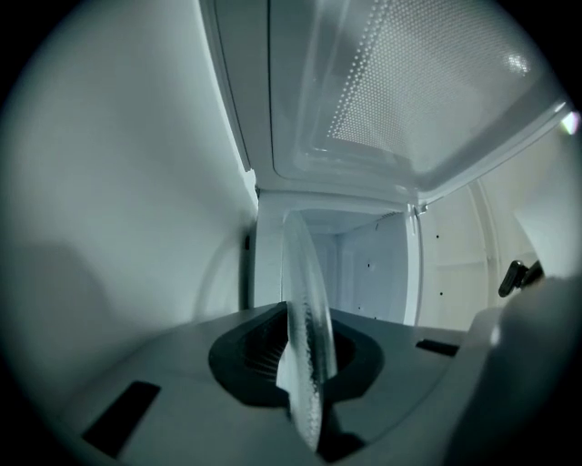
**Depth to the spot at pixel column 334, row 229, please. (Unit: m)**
It's about 0.347 metres away.

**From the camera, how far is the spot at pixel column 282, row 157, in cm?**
Looks like 9.9 centimetres.

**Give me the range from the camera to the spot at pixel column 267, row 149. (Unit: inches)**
The depth is 3.6 inches.

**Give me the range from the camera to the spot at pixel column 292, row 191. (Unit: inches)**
Roughly 5.7 inches from the viewpoint.

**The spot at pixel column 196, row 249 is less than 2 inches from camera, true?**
nope

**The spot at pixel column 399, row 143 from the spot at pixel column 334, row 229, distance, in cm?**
Looks like 27.6 centimetres.

